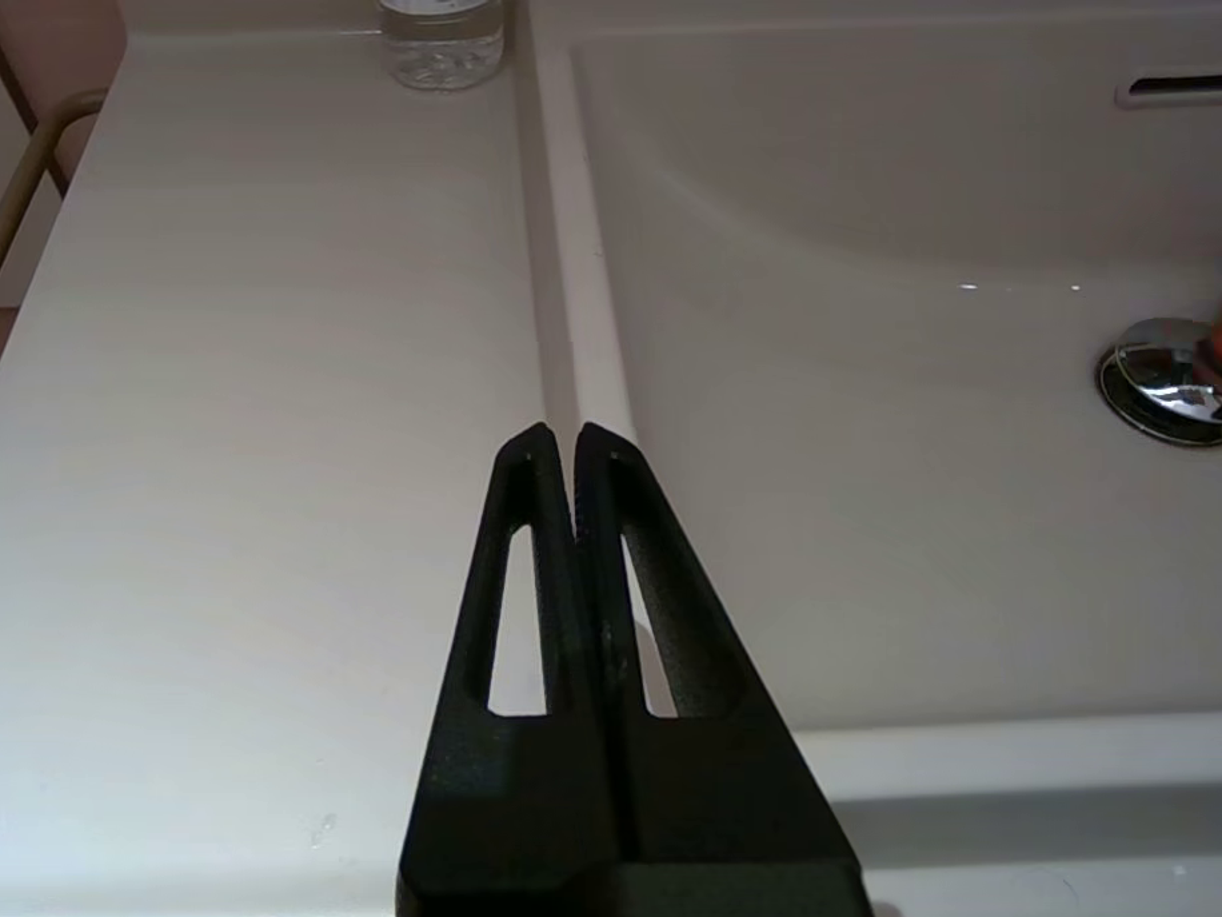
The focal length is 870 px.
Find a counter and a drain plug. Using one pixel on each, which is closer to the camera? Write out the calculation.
Counter: at (235, 467), depth ≈ 34.0 cm
Drain plug: at (1169, 381), depth ≈ 40.9 cm
Comparison: 34.0 < 40.9
Closer: counter
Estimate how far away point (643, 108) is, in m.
0.424
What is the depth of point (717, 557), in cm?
35.2
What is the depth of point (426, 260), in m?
0.410
